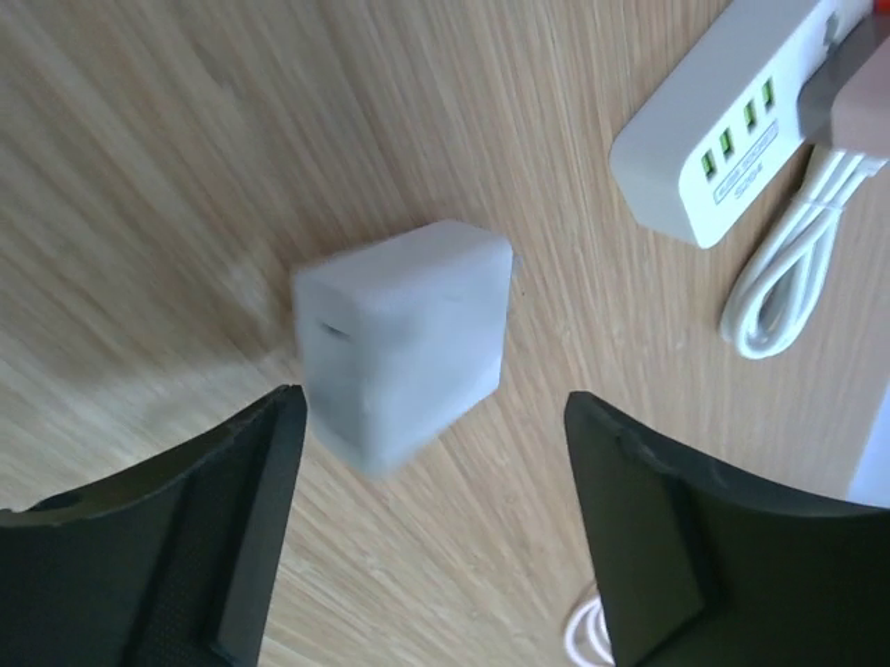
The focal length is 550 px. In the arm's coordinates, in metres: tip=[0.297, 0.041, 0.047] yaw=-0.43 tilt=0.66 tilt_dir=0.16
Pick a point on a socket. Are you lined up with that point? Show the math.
Socket: pixel (715, 132)
Going straight down, the gripper lands at: (434, 403)
Gap right in the picture ≈ 0.110 m
Gap up in the picture ≈ 0.060 m
Picture right, in the arm's axes = (cos(yaw), sin(yaw)) = (cos(-0.43), sin(-0.43)) = (0.909, -0.417)
Picture up, in the arm's axes = (-sin(yaw), cos(yaw)) = (0.417, 0.909)
Move = gap right · picture right + gap up · picture up = 0.110 · (0.909, -0.417) + 0.060 · (0.417, 0.909) = (0.125, 0.009) m
New position = tip + move = (0.297, 0.041) + (0.125, 0.009) = (0.422, 0.050) m
Distance to move = √(0.125² + 0.009²) = 0.125 m
Lined up (within 0.02 m)? 0.125 ≥ 0.02, so no
